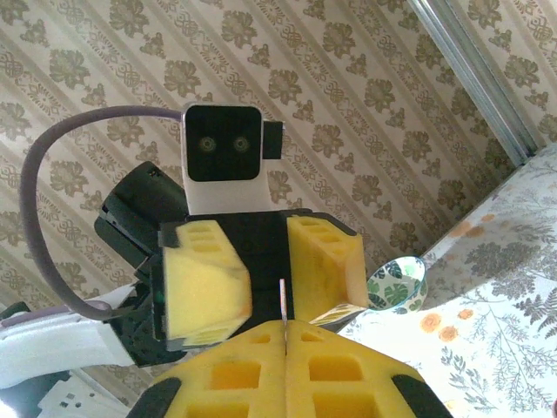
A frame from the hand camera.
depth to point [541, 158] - 65.1 cm.
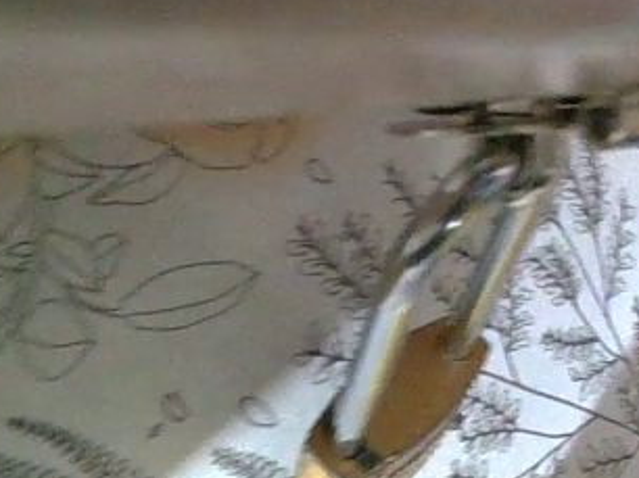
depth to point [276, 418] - 12.0 cm.
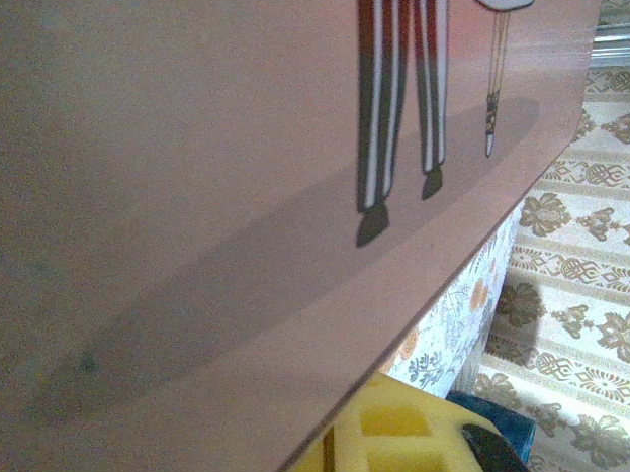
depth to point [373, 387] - 7.5 cm.
